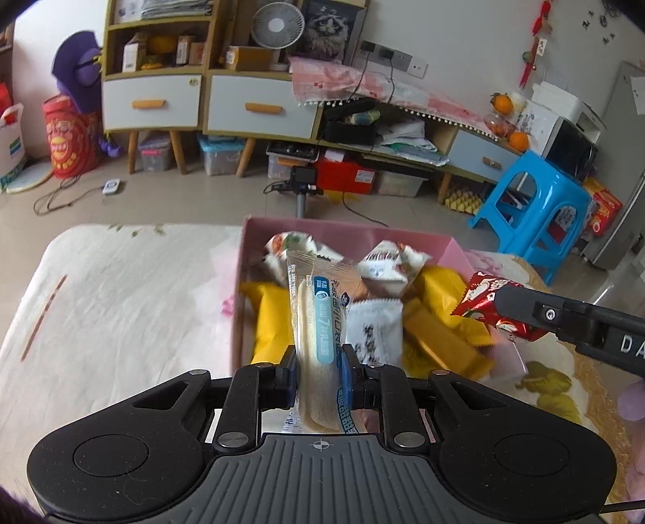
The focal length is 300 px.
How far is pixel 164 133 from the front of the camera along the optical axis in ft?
3.026

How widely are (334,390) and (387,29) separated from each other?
4.405 ft

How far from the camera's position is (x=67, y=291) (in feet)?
0.742

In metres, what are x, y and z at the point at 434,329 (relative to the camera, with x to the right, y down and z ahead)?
(0.095, 0.043, 0.242)

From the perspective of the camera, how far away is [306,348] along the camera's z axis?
0.463ft

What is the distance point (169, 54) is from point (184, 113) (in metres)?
0.286

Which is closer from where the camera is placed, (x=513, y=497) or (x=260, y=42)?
(x=513, y=497)

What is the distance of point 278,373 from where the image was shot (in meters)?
0.106

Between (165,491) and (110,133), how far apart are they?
50.15 inches

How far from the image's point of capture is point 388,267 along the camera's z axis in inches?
10.75

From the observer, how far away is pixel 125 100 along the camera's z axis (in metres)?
0.709

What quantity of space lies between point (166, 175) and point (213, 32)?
22.09 inches

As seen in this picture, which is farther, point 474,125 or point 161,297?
point 474,125

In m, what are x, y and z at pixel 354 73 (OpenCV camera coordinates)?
(0.109, -0.714, 0.865)

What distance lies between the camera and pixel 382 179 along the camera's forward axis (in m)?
1.157

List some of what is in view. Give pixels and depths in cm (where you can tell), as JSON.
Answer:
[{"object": "pink box", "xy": [363, 230], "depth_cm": 32.9}, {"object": "blue plastic stool", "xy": [532, 210], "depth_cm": 90.0}, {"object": "stand", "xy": [304, 184], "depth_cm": 90.1}, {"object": "clear-wrapped pale biscuit pack", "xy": [319, 323]}, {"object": "red packet", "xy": [490, 306]}]

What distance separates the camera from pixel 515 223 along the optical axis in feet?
3.898
